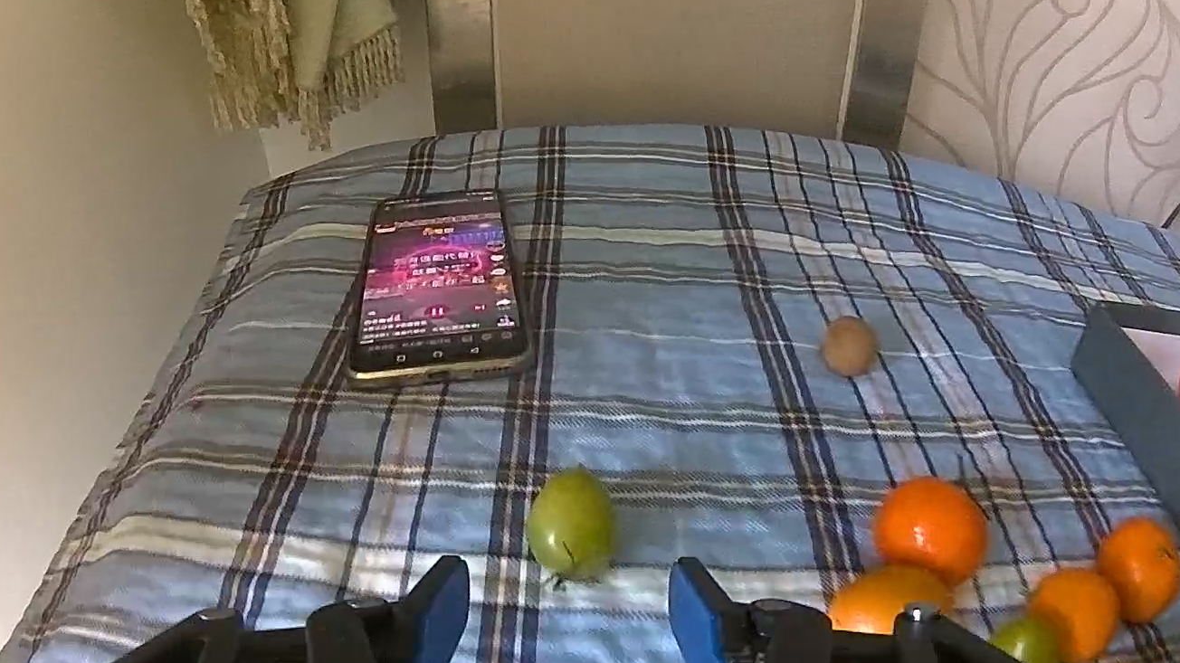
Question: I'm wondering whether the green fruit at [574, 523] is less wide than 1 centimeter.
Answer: No.

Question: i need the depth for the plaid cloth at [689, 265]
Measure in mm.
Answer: 334 millimeters from the camera.

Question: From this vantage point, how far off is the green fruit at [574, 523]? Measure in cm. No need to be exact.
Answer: The depth is 19 centimeters.

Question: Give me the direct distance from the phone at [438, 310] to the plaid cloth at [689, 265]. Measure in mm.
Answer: Close to 129 millimeters.

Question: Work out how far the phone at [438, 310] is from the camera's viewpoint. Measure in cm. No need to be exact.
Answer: That's 29 centimeters.

